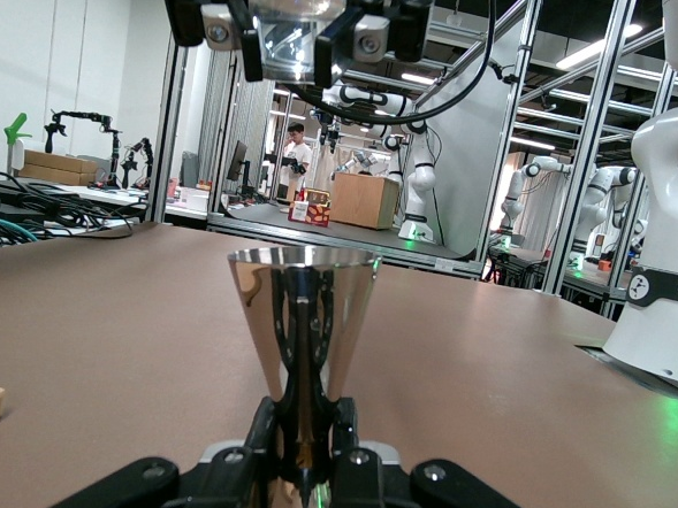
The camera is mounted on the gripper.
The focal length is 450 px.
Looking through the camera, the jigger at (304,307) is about 0.110 metres away.
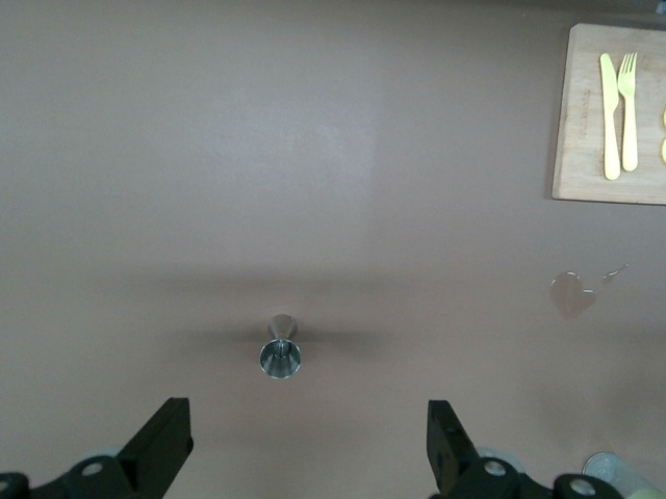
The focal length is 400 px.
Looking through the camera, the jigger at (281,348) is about 0.497 metres away.
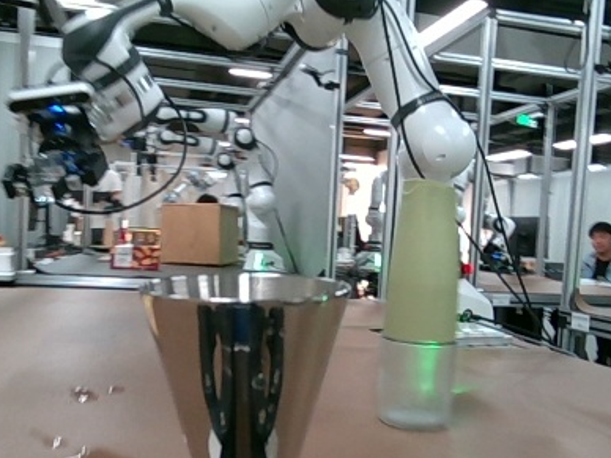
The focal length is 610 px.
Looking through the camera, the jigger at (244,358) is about 0.107 metres away.
